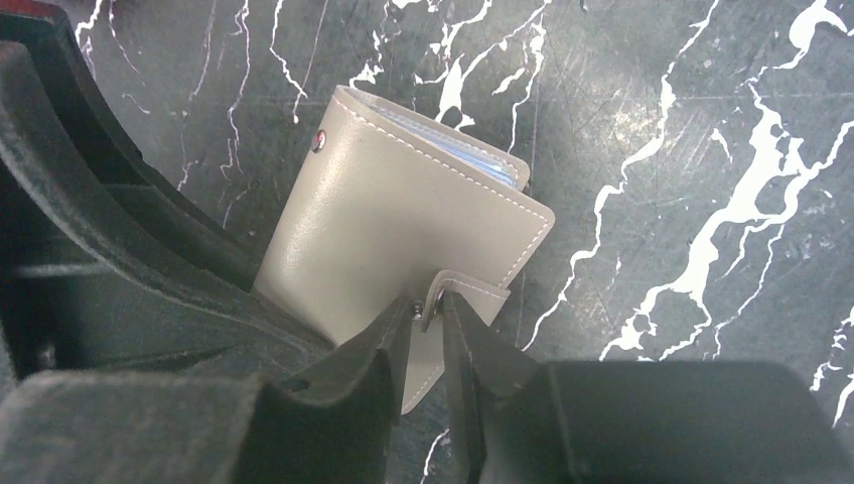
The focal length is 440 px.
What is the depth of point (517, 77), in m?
0.143
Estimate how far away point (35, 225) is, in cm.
8.0
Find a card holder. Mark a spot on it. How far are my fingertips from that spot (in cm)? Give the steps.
Where the fingertips would meet: at (422, 302), depth ≈ 14.9 cm
Card holder: at (410, 214), depth ≈ 13.3 cm
Forward = object depth − fingertip depth = 13.3 − 14.9 = -1.6 cm
Right of the fingertips ≈ -0.3 cm
Down from the fingertips ≈ -2.9 cm
Total distance = √(forward² + right² + down²) = √((-1.6)² + (-0.3)² + (-2.9)²) = 3.3 cm
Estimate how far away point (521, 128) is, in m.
0.147
